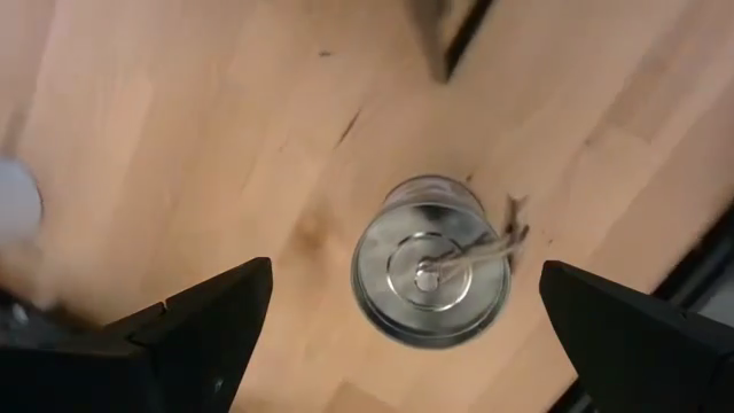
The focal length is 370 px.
Q: depth from camera for the tabletop at (172, 137)
(Unit: cm) Round it.
A: 28
Q: i need the depth for the surface at (481, 226)
(Unit: cm) Round it.
A: 18
Q: How far is the surface at (428, 396) from where the picture was taken? (Unit: cm) Round it.
A: 29
Q: How far into the scene is the surface at (381, 373), counting from the camera? (Unit: cm) Round it.
A: 29
Q: Could you check which is nearer to the camera, the surface at (100, 235) or the surface at (374, 176)?
A: surface at (374, 176)
Q: How far apart are the tabletop at (172, 137) and the surface at (49, 332) in real space, point to point? (Unit: cm) Round it.
A: 20
